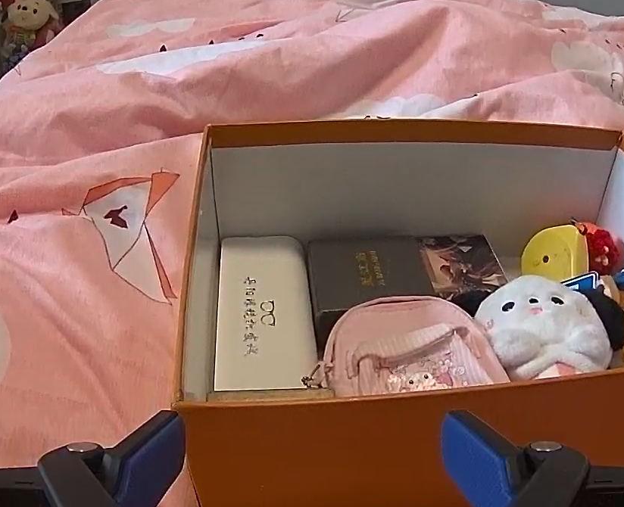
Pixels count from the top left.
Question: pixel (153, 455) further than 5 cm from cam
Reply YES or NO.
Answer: YES

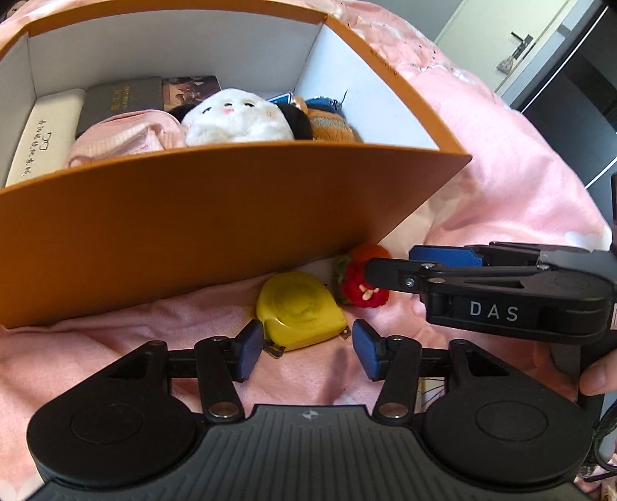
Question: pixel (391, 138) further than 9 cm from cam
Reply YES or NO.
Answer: YES

